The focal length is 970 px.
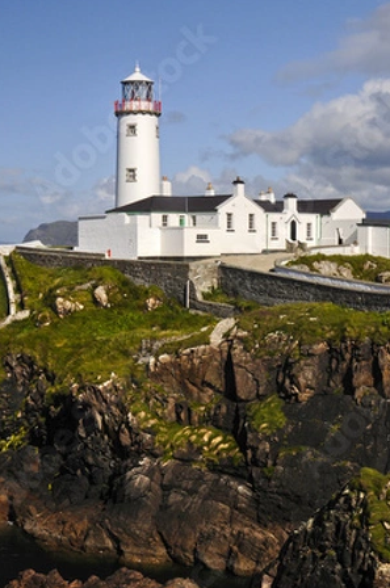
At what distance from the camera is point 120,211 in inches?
2796

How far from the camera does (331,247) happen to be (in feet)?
236

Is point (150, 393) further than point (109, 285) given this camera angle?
No

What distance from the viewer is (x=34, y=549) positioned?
44041mm

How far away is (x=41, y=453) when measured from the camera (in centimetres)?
5110

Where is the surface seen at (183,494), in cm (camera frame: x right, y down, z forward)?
(-55, 922, 4441)

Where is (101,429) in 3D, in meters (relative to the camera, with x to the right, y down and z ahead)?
(-4.75, 6.93, 49.29)

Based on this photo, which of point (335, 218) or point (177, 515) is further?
point (335, 218)

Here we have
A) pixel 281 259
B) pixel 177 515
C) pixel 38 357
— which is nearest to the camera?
pixel 177 515

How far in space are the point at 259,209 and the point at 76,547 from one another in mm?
33809

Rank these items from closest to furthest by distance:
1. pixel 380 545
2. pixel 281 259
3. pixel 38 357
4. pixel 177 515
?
pixel 380 545 → pixel 177 515 → pixel 38 357 → pixel 281 259

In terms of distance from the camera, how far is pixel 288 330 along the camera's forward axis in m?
50.4

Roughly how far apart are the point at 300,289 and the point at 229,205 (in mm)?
14611

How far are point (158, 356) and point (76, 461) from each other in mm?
7145

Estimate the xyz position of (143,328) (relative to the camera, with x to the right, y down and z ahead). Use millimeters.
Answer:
(-3067, 2086, 58033)

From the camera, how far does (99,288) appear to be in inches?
2501

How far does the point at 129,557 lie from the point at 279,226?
35.5 metres

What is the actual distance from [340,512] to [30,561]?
48.5ft

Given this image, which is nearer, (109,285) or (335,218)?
(109,285)

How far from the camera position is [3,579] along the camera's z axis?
134 ft

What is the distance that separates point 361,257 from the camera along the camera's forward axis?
216 ft

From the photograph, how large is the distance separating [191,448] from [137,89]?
37430 mm

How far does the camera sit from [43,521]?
46.0m
